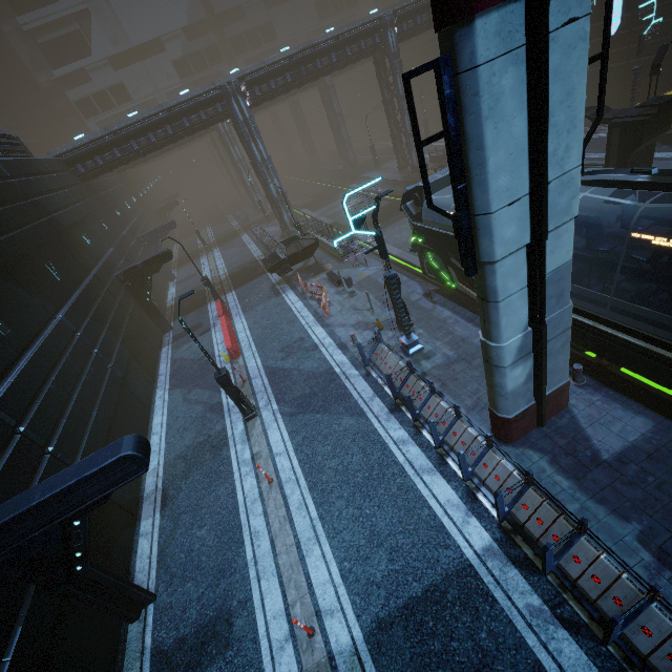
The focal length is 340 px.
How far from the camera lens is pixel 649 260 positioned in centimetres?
753

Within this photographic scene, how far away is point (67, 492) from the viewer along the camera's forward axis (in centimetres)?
669

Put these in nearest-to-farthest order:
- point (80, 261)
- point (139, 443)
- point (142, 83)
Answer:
point (139, 443) < point (80, 261) < point (142, 83)

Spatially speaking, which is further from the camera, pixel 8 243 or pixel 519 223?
pixel 8 243

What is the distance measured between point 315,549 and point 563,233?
9.35 meters

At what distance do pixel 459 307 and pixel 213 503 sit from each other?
12.1 meters

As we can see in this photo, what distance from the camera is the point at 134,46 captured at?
50.1m

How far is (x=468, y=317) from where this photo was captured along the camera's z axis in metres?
13.9

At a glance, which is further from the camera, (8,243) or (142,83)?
(142,83)

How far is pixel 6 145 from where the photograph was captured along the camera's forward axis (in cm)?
1780

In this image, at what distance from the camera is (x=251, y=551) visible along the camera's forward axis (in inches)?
371

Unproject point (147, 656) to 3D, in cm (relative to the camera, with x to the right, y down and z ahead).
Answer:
(-466, 793, 830)

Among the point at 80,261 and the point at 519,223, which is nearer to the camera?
the point at 519,223

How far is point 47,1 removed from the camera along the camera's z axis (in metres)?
45.8

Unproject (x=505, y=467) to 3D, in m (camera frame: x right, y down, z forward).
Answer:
(4.08, 3.17, 8.09)

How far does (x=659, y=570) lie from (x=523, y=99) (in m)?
8.72

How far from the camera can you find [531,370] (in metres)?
7.93

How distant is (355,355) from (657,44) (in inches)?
1219

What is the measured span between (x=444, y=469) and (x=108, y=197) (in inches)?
1333

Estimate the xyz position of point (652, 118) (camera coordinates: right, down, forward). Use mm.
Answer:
(13809, -9504, 14656)

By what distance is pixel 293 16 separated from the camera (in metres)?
55.6

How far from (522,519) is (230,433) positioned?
1033cm

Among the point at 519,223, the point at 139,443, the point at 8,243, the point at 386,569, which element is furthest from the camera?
the point at 8,243
